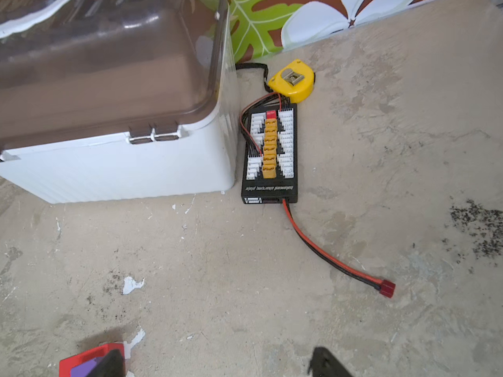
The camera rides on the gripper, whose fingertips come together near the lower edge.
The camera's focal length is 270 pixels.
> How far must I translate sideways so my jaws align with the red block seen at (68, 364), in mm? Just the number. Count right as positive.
-156
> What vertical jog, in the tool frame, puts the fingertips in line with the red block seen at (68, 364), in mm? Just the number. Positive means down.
178
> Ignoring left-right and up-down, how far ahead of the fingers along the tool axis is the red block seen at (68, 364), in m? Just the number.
0.127
